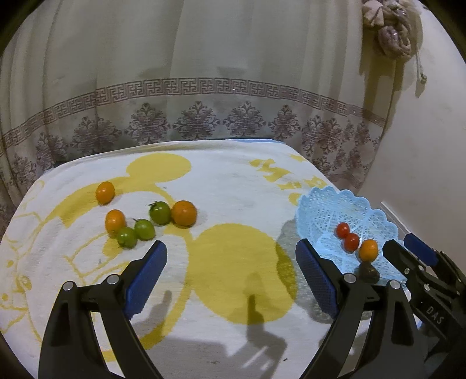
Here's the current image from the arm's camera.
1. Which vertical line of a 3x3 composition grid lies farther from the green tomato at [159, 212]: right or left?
right
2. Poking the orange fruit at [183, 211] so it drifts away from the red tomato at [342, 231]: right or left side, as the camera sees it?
right
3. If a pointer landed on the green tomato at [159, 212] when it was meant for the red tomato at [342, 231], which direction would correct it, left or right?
right
